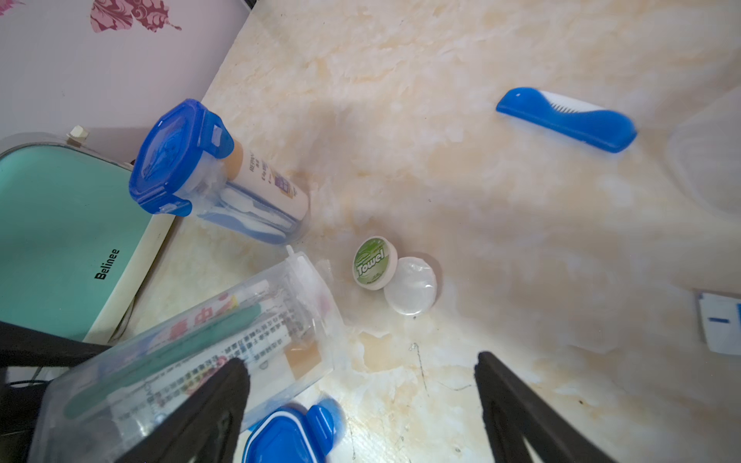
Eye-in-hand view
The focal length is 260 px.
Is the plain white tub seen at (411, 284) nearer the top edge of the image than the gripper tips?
yes
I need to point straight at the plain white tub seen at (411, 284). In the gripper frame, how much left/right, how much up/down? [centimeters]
right 4.1 centimeters and down 5.5 centimeters
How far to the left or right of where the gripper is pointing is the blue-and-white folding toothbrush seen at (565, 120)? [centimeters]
right 16.3 centimeters
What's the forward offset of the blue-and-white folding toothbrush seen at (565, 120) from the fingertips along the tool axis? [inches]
~6.3 inches
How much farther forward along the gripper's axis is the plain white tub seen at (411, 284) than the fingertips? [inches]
~4.5 inches
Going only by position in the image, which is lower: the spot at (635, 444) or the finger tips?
the spot at (635, 444)
